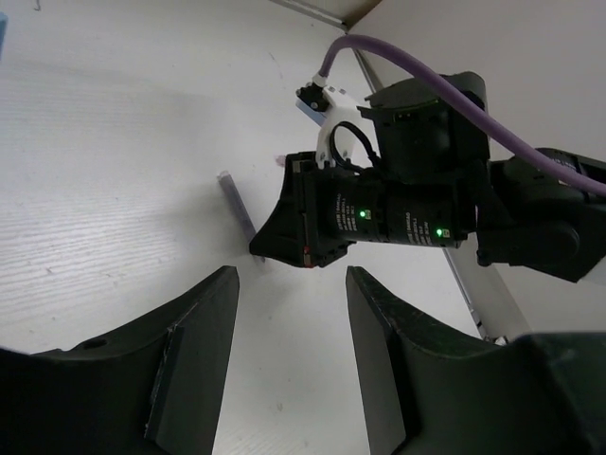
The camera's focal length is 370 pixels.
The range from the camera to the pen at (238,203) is 40.0 cm.
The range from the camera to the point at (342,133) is 31.2 cm.
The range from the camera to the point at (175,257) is 33.0 cm.
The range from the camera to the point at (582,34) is 60.0 cm.
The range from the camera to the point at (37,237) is 26.3 cm.
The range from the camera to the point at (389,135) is 23.1 cm.
